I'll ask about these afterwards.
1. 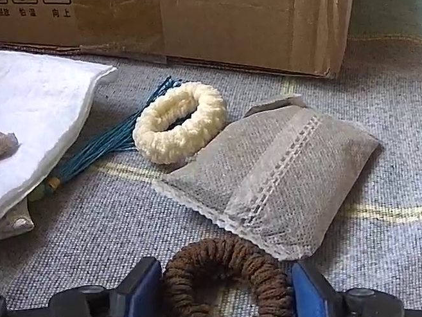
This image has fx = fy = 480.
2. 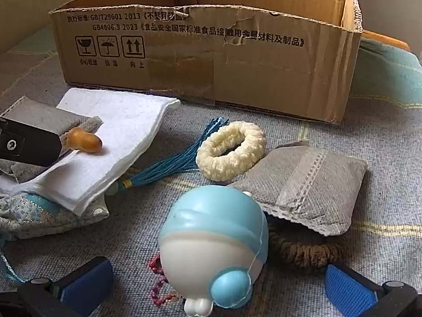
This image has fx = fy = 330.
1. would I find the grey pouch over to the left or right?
Right
